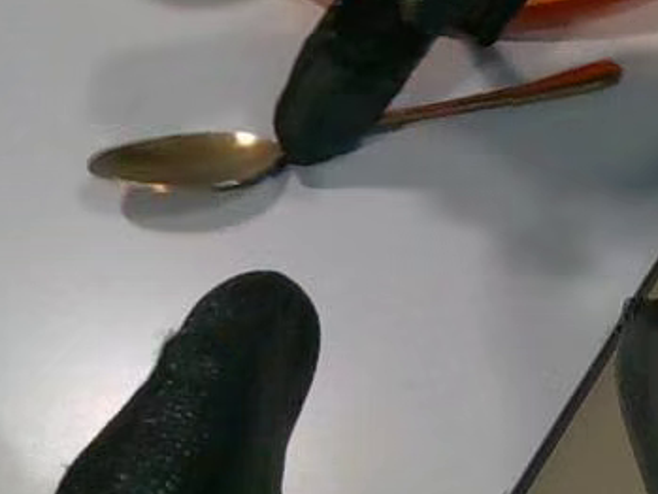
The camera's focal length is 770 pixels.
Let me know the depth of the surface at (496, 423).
From the lens, the surface at (496, 423) is about 213 mm away.
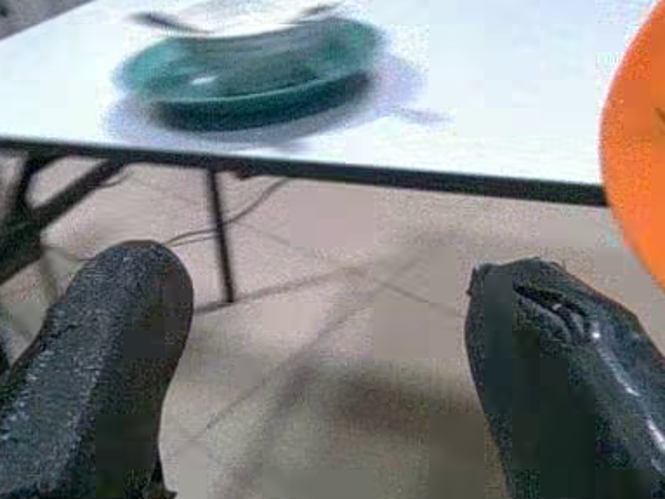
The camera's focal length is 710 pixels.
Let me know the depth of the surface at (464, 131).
From the lens, the surface at (464, 131) is about 493 mm away.
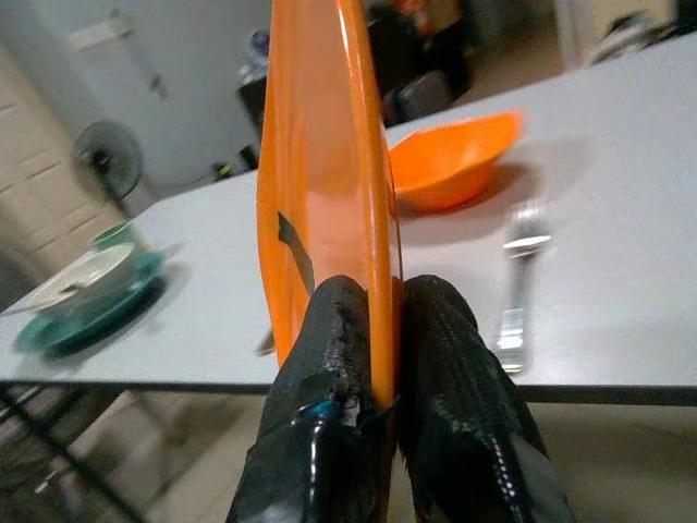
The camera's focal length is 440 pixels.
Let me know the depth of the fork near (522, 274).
From the lens, the fork near (522, 274) is about 346 mm away.
